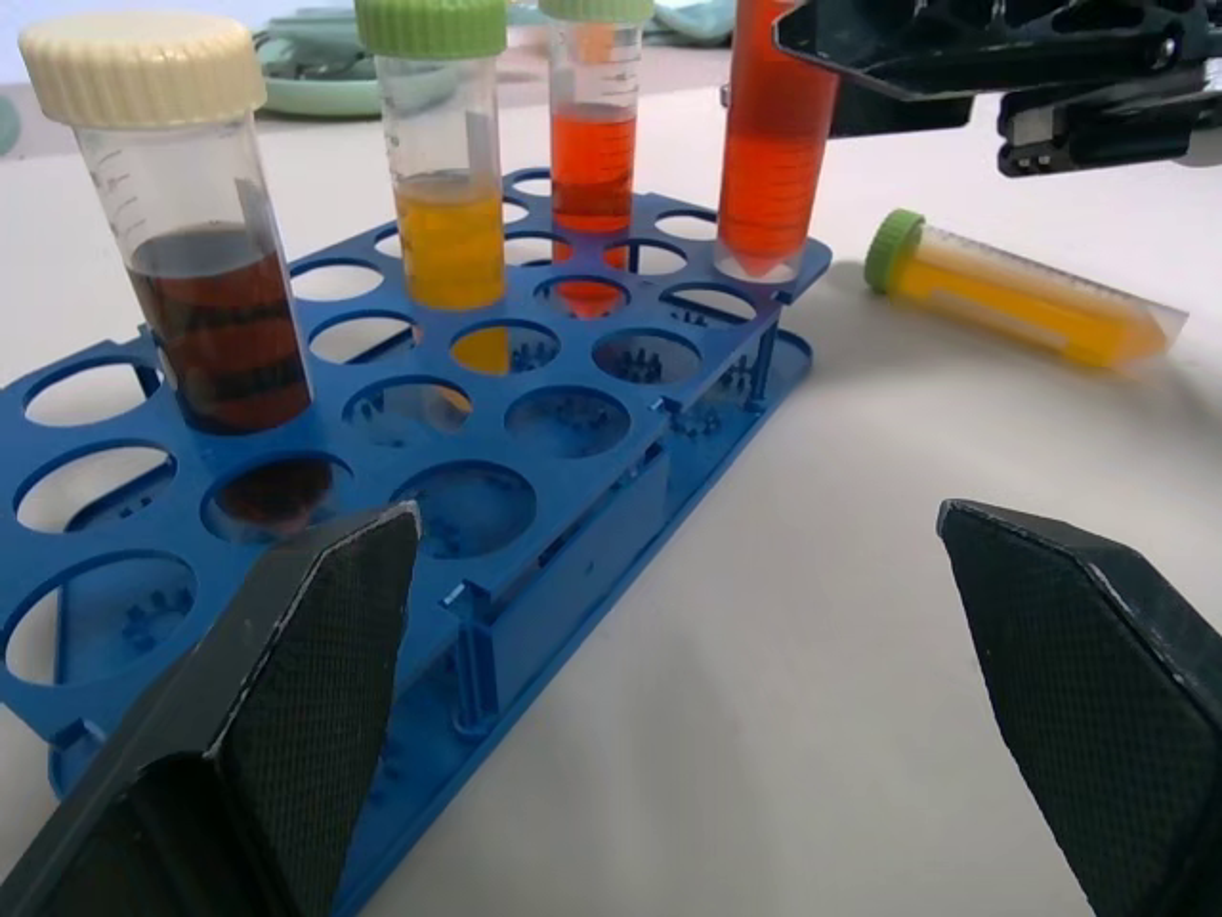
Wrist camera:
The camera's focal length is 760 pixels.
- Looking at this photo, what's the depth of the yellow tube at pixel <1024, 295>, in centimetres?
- Maybe 29.3 centimetres.
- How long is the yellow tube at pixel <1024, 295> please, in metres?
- I make the yellow tube at pixel <1024, 295> about 0.114 metres.
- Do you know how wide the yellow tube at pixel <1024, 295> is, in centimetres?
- Around 3.2 centimetres, I'd say.
